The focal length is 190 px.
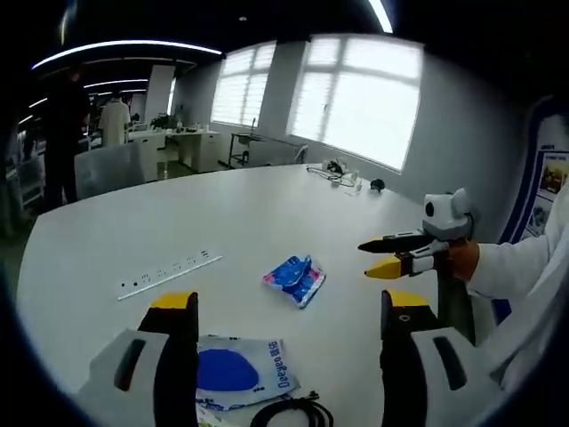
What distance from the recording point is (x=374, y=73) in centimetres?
168.3

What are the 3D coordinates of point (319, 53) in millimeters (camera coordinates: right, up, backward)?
(437, 2331, -2010)

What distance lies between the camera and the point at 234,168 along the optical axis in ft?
10.446

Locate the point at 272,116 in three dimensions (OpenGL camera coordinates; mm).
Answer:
(-283, 1554, -2758)

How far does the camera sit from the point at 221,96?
11.459 ft

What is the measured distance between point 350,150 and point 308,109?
886mm

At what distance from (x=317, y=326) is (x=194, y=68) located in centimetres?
663.2

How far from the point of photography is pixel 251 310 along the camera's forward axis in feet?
1.049

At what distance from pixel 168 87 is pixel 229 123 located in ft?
9.272

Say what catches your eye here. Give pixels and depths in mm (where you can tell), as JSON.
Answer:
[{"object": "white table", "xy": [177, 230], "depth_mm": 472}, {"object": "white power strip", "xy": [169, 274], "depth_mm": 335}, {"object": "black cable", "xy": [294, 413]}]

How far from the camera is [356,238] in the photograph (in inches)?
25.52

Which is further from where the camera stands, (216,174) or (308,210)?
(216,174)

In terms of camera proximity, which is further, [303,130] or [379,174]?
[303,130]

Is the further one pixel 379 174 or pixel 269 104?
pixel 269 104

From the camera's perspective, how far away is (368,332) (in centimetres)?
30.8

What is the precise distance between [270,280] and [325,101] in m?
2.525

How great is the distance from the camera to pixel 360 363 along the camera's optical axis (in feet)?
0.791

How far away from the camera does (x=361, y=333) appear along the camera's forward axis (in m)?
0.306
